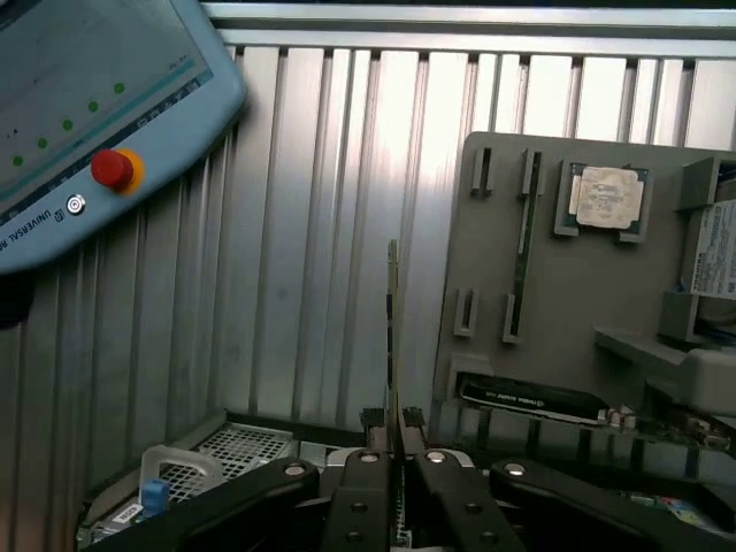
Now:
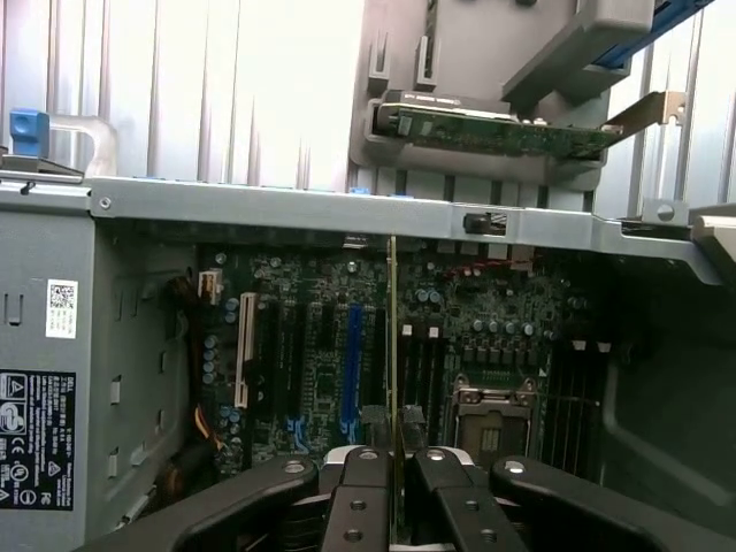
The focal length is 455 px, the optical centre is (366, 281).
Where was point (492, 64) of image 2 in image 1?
[585, 311]
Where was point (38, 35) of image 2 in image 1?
[169, 276]
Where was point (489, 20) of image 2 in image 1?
[582, 265]
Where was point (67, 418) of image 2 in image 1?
out of view
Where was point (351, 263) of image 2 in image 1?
hidden
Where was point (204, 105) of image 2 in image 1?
[300, 338]
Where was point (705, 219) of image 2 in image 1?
out of view
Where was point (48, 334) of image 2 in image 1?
out of view
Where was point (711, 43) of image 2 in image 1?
out of view
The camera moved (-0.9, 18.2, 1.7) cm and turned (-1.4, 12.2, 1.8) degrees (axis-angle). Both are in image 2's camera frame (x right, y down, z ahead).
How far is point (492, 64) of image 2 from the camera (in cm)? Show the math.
Match in image 1: (585, 311)
Lens distortion: small
With the camera's turn undone = (585, 311) rotated by (1.4, -12.2, -1.8) degrees = (476, 293)
Shift in y = 293 - 64 = 229 px
Pixels from centre = 293 - 281 = 12 px
Depth = (focal length * move down - pixels from centre * move ahead) / shift = (455 * 18.2 - 12 * 1.7) / 229 = (8281 - 20.4) / 229 = 8260.6 / 229 = 36.1 cm
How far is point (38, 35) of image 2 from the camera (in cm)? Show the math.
Match in image 1: (169, 276)
Lens distortion: small
With the camera's turn undone = (169, 276) rotated by (1.4, -12.2, -1.8) degrees = (40, 272)
Shift in y = 272 - 35 = 237 px
Pixels from centre = 272 - 281 = -9 px
Depth = (focal length * move down - pixels from centre * move ahead) / shift = (455 * 18.2 - (-9) * 1.7) / 237 = (8281 - (-15.3)) / 237 = 8296.3 / 237 = 35.0 cm
